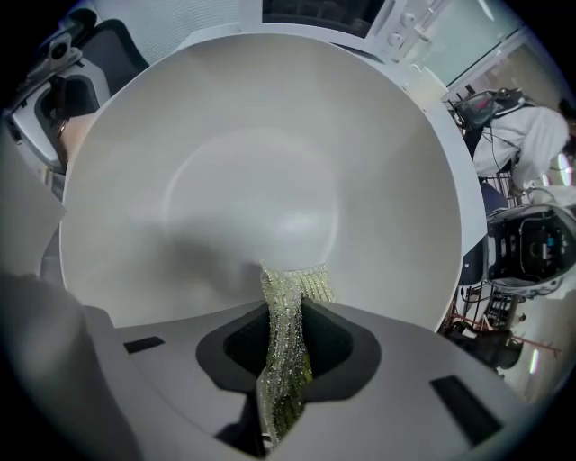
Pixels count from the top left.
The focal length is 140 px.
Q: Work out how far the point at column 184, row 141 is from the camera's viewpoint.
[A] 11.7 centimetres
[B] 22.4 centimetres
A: [A] 11.7 centimetres
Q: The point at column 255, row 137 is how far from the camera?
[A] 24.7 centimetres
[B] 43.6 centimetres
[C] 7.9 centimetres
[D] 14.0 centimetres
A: [D] 14.0 centimetres
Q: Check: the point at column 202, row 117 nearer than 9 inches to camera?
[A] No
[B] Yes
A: [B] Yes
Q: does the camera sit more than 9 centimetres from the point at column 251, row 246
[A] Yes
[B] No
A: [A] Yes
